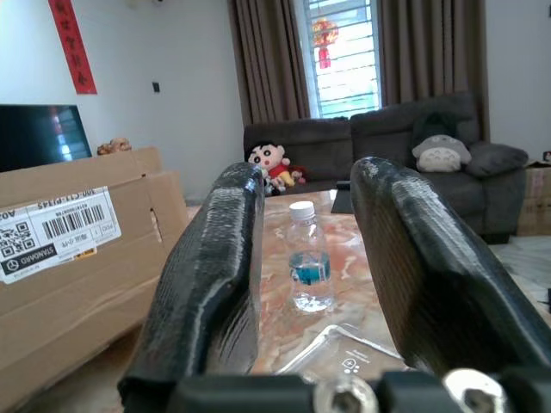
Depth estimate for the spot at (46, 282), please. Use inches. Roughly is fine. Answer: 11
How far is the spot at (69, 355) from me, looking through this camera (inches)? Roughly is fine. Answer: 12
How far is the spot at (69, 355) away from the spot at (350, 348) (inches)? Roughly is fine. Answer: 10
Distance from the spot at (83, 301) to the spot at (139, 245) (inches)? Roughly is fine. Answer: 3
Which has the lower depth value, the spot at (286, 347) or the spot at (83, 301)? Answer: spot at (83, 301)
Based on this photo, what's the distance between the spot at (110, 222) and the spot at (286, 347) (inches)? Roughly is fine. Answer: 9
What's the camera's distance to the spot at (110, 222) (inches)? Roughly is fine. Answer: 13
